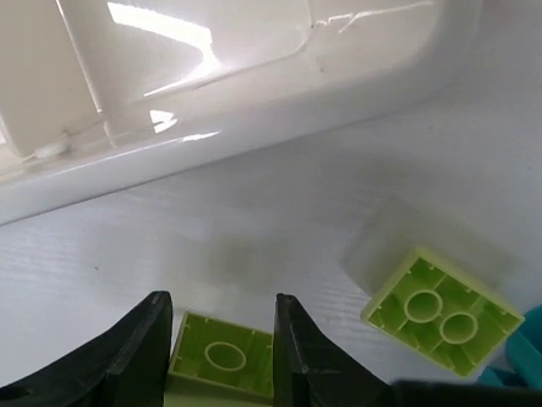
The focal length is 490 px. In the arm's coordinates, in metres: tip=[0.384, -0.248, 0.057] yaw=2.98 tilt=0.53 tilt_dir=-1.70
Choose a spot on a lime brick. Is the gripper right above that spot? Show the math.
Lime brick: at (222, 365)
Spot straight below the gripper: (220, 256)
Offset right in the picture ≈ 0.004 m
Offset up in the picture ≈ -0.016 m
Picture right, in the arm's axes = (cos(yaw), sin(yaw)) = (cos(2.98), sin(2.98)) = (-0.987, 0.161)
Picture up, in the arm's axes = (-sin(yaw), cos(yaw)) = (-0.161, -0.987)
Move = offset right * picture right + offset up * picture up = 0.004 * (-0.987, 0.161) + (-0.016) * (-0.161, -0.987) = (-0.001, 0.016) m
Target = tip + move = (0.384, -0.248) + (-0.001, 0.016) = (0.383, -0.232) m
Distance to move = sqrt((-0.001)^2 + 0.016^2) = 0.016 m
Lined up (within 0.02 m)? 0.016 < 0.02, so yes
